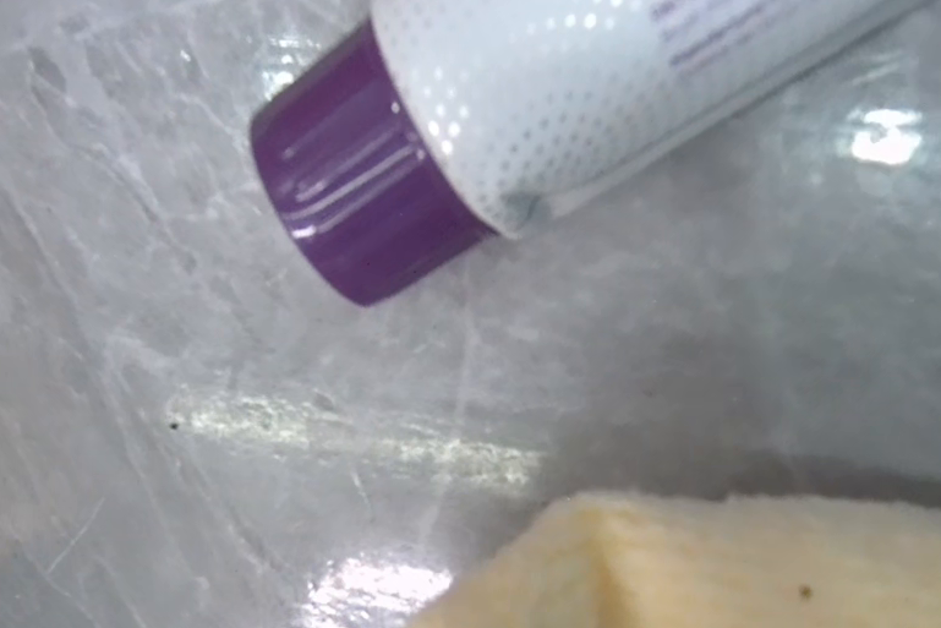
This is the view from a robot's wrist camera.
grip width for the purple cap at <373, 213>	0.018 metres
